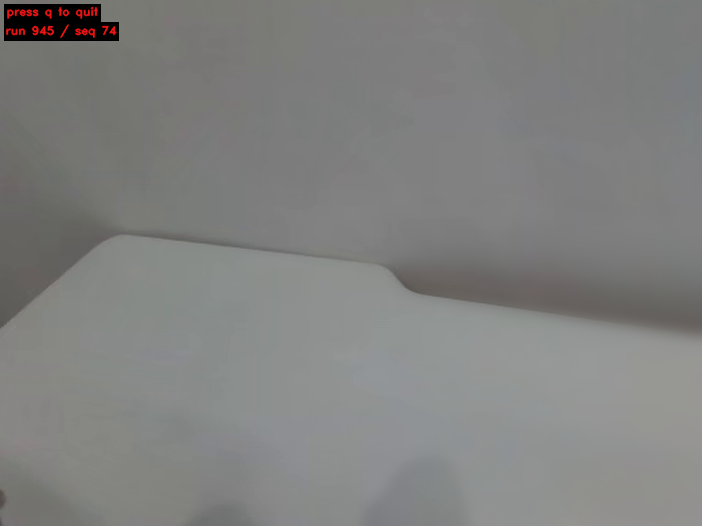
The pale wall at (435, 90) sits 43.4cm from the camera.
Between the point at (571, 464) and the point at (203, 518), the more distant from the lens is the point at (203, 518).
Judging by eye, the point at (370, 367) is 50.8cm from the camera.
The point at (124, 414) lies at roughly 57.8cm from the camera.
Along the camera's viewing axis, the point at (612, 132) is 39.3cm out.
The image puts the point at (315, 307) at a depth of 58.5cm.
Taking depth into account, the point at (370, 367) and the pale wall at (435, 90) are 18.2cm apart.
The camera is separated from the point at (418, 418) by 45.6cm.
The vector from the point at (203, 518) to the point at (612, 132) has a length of 31.0cm.
